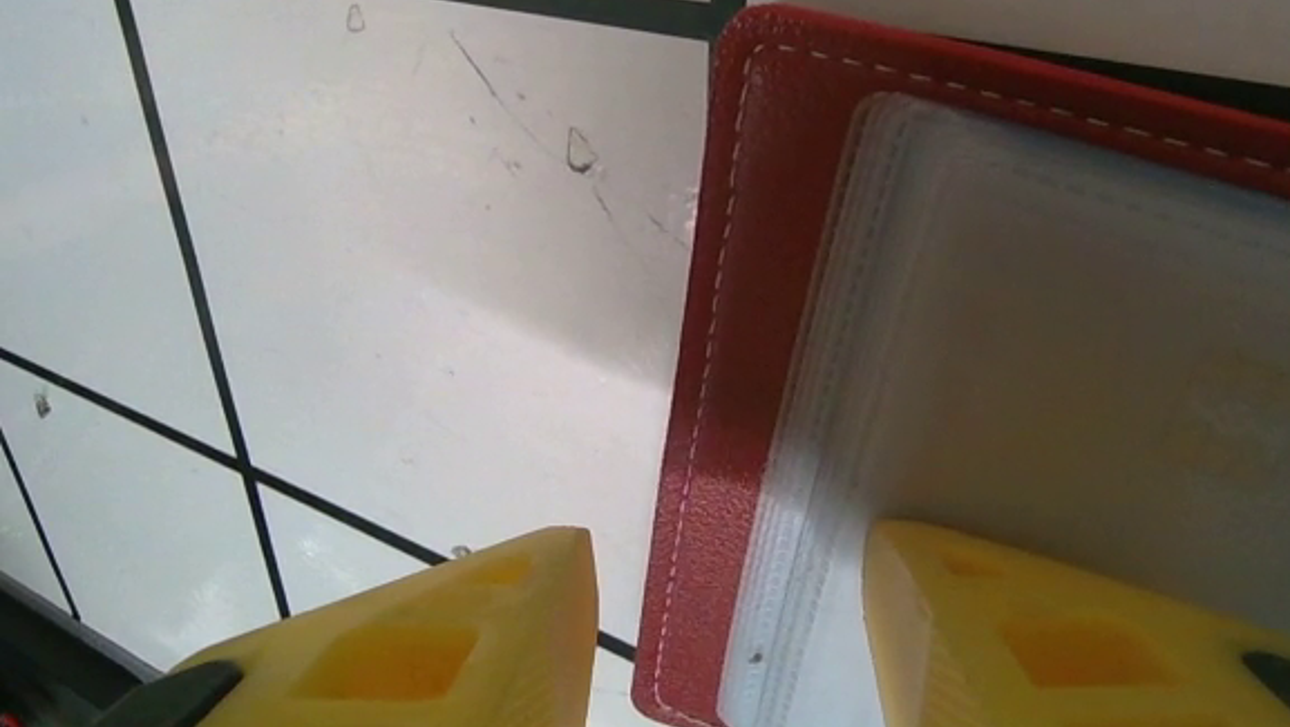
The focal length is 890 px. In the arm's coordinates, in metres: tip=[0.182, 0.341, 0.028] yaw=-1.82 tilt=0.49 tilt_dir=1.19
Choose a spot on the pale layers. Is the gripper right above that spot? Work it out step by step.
Pale layers: at (1118, 372)
Spot straight below the gripper: (768, 521)
Offset right in the picture ~ 0.033 m
Offset up in the picture ~ 0.029 m
Picture right, in the arm's axes = (cos(yaw), sin(yaw)) = (cos(-1.82), sin(-1.82)) = (-0.247, -0.969)
Picture up, in the arm's axes = (-sin(yaw), cos(yaw)) = (0.969, -0.247)
Move = offset right * picture right + offset up * picture up = 0.033 * (-0.247, -0.969) + 0.029 * (0.969, -0.247) = (0.020, -0.039) m
New position = tip + move = (0.182, 0.341) + (0.020, -0.039) = (0.202, 0.302) m
Length of the move = sqrt(0.020**2 + (-0.039)**2) = 0.044 m
Lined up (within 0.02 m)? 0.044 >= 0.02, so no
